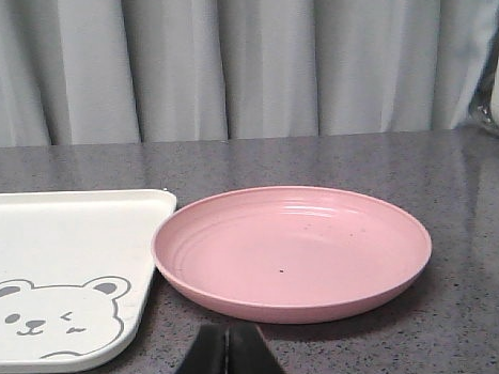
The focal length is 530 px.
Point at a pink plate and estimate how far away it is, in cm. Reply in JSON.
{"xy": [293, 248], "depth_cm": 41.0}
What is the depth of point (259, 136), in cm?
76.4
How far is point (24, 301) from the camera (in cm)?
36.2
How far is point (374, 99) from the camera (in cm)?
74.0
